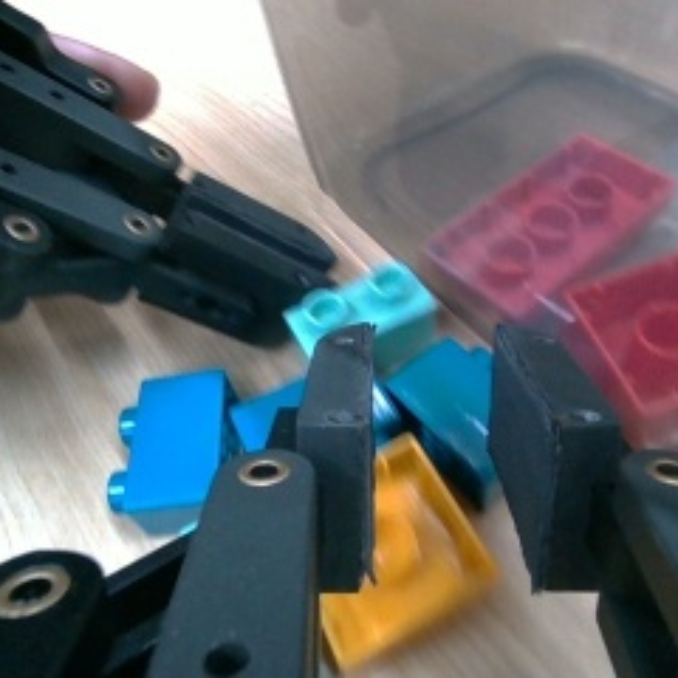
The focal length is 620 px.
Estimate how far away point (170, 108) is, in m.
0.236
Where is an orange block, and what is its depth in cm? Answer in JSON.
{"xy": [436, 566], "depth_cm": 11.1}
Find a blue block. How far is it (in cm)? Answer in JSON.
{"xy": [173, 430], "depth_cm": 12.9}
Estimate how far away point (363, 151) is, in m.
0.203
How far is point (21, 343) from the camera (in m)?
0.168
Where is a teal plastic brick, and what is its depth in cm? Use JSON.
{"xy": [385, 300], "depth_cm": 13.6}
